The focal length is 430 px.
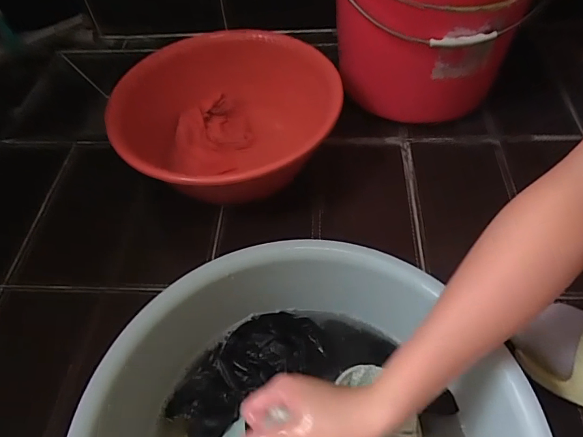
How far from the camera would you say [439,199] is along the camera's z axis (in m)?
0.80

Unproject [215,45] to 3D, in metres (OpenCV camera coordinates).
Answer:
(-0.132, -0.301, 0.750)

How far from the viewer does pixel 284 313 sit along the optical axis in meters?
0.52

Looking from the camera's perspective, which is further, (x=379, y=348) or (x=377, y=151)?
(x=377, y=151)

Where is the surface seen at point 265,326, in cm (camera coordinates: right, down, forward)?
(-3.0, 12.6, 50.4)

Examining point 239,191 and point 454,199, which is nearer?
point 239,191

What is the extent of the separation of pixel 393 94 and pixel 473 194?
245 millimetres

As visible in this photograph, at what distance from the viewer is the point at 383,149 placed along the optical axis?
0.75 m

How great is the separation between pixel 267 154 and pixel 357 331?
36.1 cm

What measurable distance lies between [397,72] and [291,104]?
215mm

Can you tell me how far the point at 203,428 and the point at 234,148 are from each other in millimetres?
459

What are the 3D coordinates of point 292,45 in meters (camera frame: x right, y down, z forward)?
(0.002, -0.303, 0.753)

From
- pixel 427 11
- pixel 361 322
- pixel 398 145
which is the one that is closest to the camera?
pixel 361 322

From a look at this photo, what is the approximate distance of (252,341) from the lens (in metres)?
0.50

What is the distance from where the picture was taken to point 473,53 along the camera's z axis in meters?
0.63

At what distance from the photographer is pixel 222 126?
0.76m

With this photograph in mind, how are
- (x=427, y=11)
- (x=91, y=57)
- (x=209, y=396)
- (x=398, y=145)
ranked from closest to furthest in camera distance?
(x=209, y=396) → (x=427, y=11) → (x=398, y=145) → (x=91, y=57)

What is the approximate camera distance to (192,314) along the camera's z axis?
18.09 inches

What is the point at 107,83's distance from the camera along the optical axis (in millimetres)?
1025

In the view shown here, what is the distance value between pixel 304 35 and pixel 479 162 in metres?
0.47

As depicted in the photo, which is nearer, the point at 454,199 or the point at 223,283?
the point at 223,283

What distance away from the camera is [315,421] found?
1.055 ft

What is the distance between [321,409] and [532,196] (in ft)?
0.73
